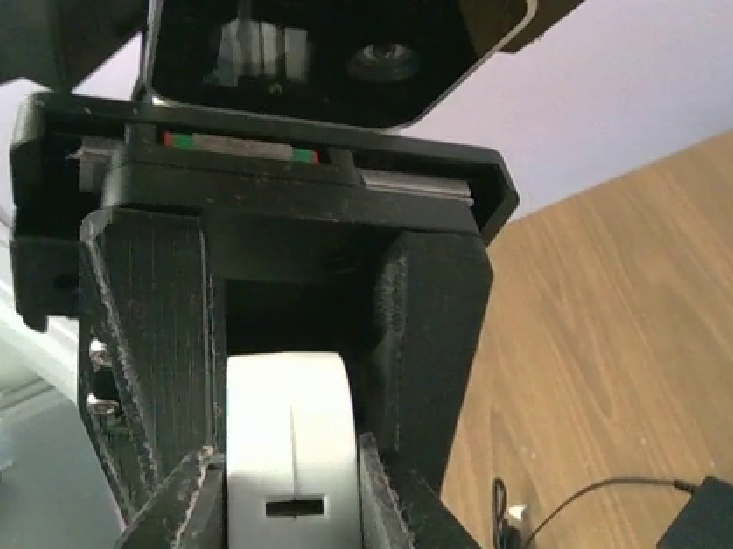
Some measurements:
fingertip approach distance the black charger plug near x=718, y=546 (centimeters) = 15.5
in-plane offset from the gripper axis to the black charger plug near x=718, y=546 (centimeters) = right by 20.2 / down by 19.6
